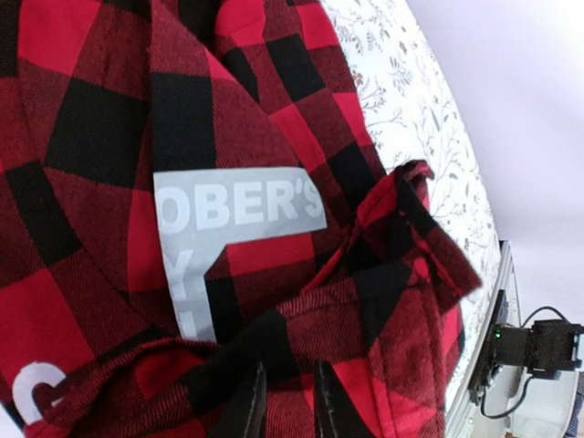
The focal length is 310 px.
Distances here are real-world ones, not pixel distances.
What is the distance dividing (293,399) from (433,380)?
48mm

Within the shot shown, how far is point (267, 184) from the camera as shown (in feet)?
0.394

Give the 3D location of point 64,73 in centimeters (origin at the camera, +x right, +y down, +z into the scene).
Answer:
(-8.7, -5.5, 9.0)

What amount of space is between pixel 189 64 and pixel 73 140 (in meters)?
0.051

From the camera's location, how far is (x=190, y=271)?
0.100 metres

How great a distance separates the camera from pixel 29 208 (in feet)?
0.265

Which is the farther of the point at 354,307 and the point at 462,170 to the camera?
the point at 462,170

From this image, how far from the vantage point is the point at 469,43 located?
35.8 cm

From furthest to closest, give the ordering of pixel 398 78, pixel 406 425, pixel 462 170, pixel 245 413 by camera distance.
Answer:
1. pixel 462 170
2. pixel 398 78
3. pixel 406 425
4. pixel 245 413

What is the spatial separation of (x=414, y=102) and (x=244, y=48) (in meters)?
0.232

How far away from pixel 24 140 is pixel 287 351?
0.119 m

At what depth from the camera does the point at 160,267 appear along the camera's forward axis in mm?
104

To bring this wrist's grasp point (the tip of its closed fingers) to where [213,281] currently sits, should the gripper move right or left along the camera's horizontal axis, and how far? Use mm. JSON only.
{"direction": "left", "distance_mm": 27}

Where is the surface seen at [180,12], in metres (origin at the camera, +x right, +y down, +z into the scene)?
(-0.053, -0.098, 0.122)

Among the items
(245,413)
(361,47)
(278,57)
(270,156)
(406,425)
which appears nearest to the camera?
(245,413)

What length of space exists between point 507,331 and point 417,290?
42.6 cm

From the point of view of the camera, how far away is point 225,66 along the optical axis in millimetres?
125

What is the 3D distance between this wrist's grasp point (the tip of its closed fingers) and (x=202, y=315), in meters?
0.036

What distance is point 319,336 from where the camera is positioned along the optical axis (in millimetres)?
97

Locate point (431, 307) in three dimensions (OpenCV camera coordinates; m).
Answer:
(0.049, 0.032, 0.096)

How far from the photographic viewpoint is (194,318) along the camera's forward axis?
3.90 inches

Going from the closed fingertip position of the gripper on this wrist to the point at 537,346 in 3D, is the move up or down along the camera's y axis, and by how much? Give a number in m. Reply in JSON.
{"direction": "down", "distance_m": 0.135}

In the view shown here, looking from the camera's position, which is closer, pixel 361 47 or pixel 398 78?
pixel 361 47

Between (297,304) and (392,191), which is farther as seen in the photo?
(392,191)

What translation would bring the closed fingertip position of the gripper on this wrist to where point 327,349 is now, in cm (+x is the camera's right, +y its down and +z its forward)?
(1.2, -0.8, 0.2)

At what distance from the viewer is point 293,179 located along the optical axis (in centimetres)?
12.8

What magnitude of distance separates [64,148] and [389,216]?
0.503ft
